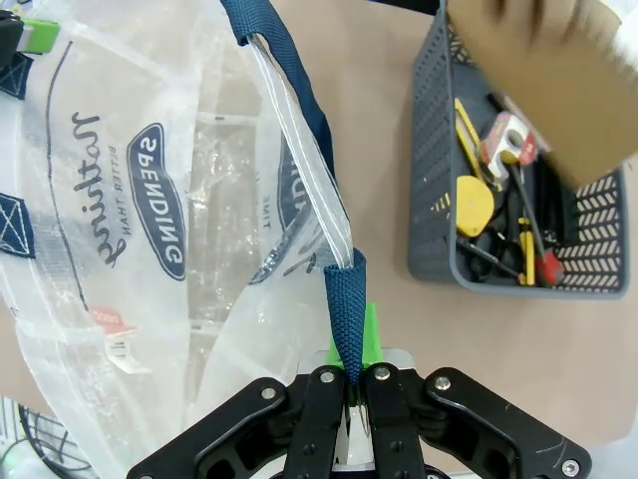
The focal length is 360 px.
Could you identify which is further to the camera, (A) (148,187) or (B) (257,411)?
(A) (148,187)

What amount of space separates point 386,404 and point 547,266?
0.34 meters

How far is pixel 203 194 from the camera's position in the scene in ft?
1.12

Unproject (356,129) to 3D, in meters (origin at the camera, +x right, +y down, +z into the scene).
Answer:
(0.035, -0.128, 0.382)

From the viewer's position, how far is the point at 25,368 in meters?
0.30

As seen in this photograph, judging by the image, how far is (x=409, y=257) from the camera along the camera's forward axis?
0.36m

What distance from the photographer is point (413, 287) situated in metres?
0.37

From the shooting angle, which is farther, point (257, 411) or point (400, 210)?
point (400, 210)

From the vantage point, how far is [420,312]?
37.1 centimetres

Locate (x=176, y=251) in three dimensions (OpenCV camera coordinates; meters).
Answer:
(-0.143, 0.005, 0.331)

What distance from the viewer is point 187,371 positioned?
0.33m

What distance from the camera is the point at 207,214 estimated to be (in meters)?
0.34

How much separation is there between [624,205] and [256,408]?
0.37m

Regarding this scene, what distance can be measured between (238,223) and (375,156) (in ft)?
0.53

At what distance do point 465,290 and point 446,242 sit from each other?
5.84 inches

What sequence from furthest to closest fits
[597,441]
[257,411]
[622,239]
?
[597,441]
[622,239]
[257,411]

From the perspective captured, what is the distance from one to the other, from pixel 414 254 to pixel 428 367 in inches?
4.91

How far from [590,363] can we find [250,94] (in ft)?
1.81

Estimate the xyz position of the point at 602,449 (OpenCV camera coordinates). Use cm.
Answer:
(41.9, 30.5, 36.5)

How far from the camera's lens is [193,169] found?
1.125 feet

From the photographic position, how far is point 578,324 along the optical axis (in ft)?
1.29

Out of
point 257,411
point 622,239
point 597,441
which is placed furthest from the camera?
point 597,441
